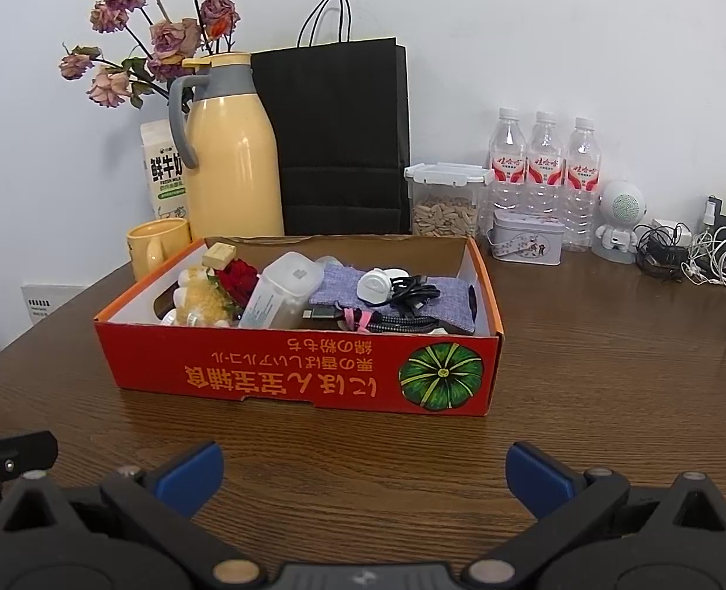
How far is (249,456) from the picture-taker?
0.902 feet

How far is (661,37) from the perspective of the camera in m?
0.512

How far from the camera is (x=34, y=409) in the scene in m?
0.317

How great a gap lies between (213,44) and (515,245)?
55.2cm

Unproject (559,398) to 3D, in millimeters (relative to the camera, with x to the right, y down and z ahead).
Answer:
(161, 81, 321)

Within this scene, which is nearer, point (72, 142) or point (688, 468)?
point (688, 468)

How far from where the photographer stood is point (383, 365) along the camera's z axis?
293 millimetres

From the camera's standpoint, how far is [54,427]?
295 mm

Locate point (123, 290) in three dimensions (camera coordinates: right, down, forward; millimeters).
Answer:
(-352, -14, 571)

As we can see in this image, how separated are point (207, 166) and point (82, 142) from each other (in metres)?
0.609

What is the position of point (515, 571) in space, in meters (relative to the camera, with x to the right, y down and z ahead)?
(0.023, 0.040, 0.052)

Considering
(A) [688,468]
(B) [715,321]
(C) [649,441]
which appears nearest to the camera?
(A) [688,468]

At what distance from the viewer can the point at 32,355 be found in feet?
1.344

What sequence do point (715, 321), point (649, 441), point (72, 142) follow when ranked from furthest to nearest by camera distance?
point (72, 142), point (715, 321), point (649, 441)

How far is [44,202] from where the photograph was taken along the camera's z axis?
947 mm

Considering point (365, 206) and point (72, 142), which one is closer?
point (365, 206)

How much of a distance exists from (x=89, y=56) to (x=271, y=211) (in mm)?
478

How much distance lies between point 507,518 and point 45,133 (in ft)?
4.118

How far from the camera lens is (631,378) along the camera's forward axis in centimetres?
34.1

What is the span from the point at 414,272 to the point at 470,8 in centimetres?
47.5

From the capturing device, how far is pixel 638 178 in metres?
0.627

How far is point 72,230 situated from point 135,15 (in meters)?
0.574
